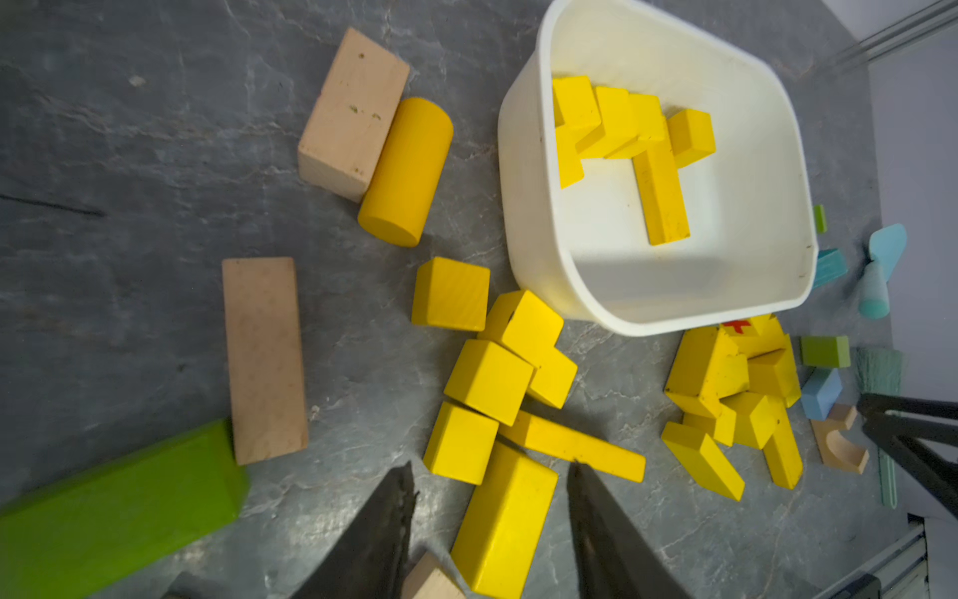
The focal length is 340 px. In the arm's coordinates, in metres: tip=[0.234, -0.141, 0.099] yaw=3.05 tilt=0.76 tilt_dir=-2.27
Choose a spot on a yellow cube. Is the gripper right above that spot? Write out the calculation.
Yellow cube: pixel (464, 431)
Going straight down, the gripper lands at: (401, 422)
Offset right in the image ≈ 0.027 m
Offset up in the image ≈ -0.004 m
Image right, in the arm's axes = (cos(yaw), sin(yaw)) = (cos(3.05), sin(3.05)) = (-0.996, 0.091)
Image up, in the arm's axes = (-sin(yaw), cos(yaw)) = (-0.091, -0.996)
Move = offset right × image right + offset up × image up = 0.027 × (-0.996, 0.091) + (-0.004) × (-0.091, -0.996) = (-0.027, 0.006) m
New position = tip + move = (0.234, -0.141) + (-0.027, 0.006) = (0.207, -0.135) m
Length of the move = √((-0.027)² + 0.006²) = 0.028 m
Lined up (within 0.02 m)? 0.028 ≥ 0.02, so no
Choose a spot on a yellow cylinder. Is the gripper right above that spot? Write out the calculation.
Yellow cylinder: pixel (397, 200)
Going straight down, the gripper lands at: (401, 422)
Offset right in the image ≈ -0.013 m
Offset up in the image ≈ 0.096 m
Image right, in the arm's axes = (cos(yaw), sin(yaw)) = (cos(3.05), sin(3.05)) = (-0.996, 0.091)
Image up, in the arm's axes = (-sin(yaw), cos(yaw)) = (-0.091, -0.996)
Move = offset right × image right + offset up × image up = -0.013 × (-0.996, 0.091) + 0.096 × (-0.091, -0.996) = (0.004, -0.097) m
New position = tip + move = (0.234, -0.141) + (0.004, -0.097) = (0.238, -0.238) m
Length of the move = √(0.004² + (-0.097)²) = 0.097 m
Lined up (within 0.02 m)? 0.097 ≥ 0.02, so no
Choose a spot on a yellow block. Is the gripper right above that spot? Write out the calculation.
Yellow block: pixel (497, 539)
Going straight down, the gripper lands at: (401, 422)
Offset right in the image ≈ 0.039 m
Offset up in the image ≈ -0.049 m
Image right, in the arm's axes = (cos(yaw), sin(yaw)) = (cos(3.05), sin(3.05)) = (-0.996, 0.091)
Image up, in the arm's axes = (-sin(yaw), cos(yaw)) = (-0.091, -0.996)
Move = offset right × image right + offset up × image up = 0.039 × (-0.996, 0.091) + (-0.049) × (-0.091, -0.996) = (-0.034, 0.052) m
New position = tip + move = (0.234, -0.141) + (-0.034, 0.052) = (0.200, -0.089) m
Length of the move = √((-0.034)² + 0.052²) = 0.062 m
Lined up (within 0.02 m)? 0.062 ≥ 0.02, so no
